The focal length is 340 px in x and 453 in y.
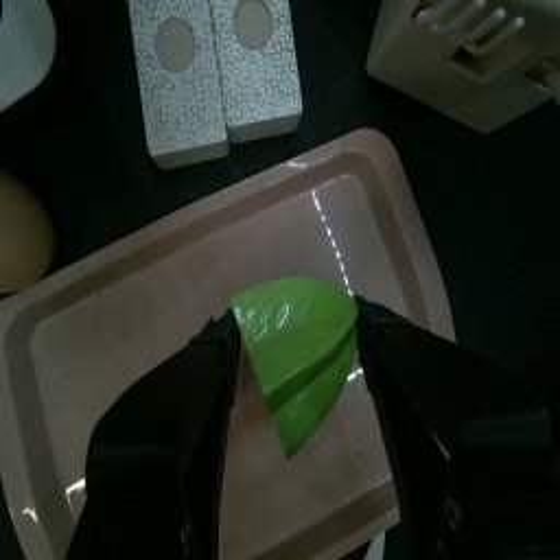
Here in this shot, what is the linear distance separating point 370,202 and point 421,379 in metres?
0.121

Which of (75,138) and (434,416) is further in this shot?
(75,138)

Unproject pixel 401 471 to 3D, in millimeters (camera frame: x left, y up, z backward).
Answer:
(-37, -44, -104)

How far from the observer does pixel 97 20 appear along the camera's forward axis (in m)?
0.194

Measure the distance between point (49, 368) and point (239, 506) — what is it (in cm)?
11.6

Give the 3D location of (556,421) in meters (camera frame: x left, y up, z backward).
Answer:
(-0.160, -0.060, -0.196)

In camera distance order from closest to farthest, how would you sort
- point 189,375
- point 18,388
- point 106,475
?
point 106,475 → point 189,375 → point 18,388

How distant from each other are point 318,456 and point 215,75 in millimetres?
159

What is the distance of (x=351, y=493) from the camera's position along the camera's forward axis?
18.7 centimetres

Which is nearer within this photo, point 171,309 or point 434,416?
point 434,416

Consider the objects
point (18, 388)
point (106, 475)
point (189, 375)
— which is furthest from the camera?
point (18, 388)

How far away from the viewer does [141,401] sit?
8.0 cm

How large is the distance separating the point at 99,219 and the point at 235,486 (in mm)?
132

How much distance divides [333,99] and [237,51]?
5.9 cm

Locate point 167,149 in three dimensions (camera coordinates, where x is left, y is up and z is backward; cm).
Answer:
(5.6, 4.9, -17.1)

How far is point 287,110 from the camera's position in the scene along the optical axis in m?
0.176

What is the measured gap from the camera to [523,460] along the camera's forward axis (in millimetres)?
71

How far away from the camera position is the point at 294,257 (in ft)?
0.629

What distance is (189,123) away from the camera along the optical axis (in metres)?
0.171

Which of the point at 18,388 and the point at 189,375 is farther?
the point at 18,388

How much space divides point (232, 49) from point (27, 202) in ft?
0.375

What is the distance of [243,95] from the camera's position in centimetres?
17.4

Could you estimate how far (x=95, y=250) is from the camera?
0.613ft
